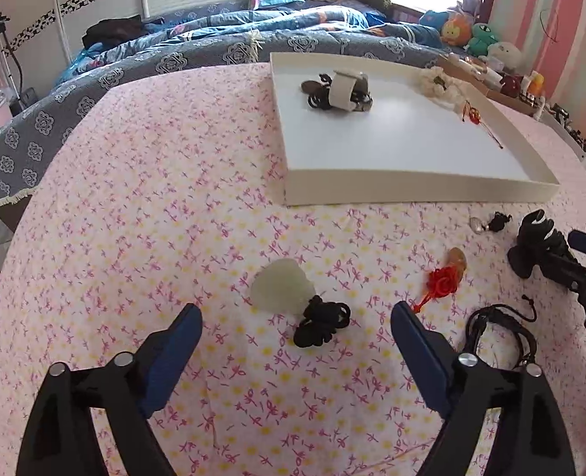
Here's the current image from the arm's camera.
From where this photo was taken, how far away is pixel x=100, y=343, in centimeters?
11.7 centimeters.
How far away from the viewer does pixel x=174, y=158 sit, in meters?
0.205 meters.
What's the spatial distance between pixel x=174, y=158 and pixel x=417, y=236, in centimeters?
20.5 centimeters.
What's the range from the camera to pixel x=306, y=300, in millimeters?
143 millimeters.
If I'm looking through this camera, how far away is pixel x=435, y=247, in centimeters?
16.8 centimeters.
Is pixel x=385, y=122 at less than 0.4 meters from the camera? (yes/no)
Yes.
